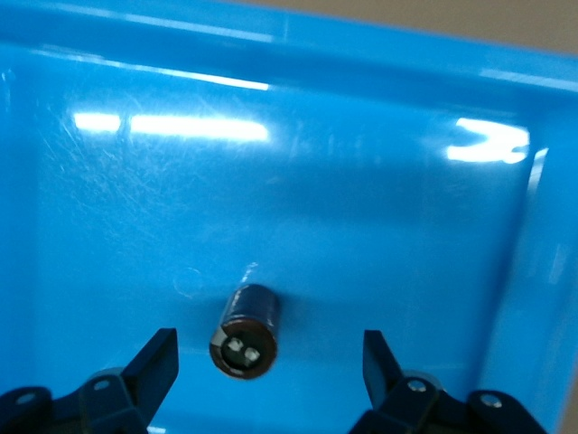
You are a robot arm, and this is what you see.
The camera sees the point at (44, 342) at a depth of 197mm.
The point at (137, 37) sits 150mm from the camera.
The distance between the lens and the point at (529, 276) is 181mm.
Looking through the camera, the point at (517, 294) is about 186mm away.
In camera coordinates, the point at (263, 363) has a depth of 155mm.
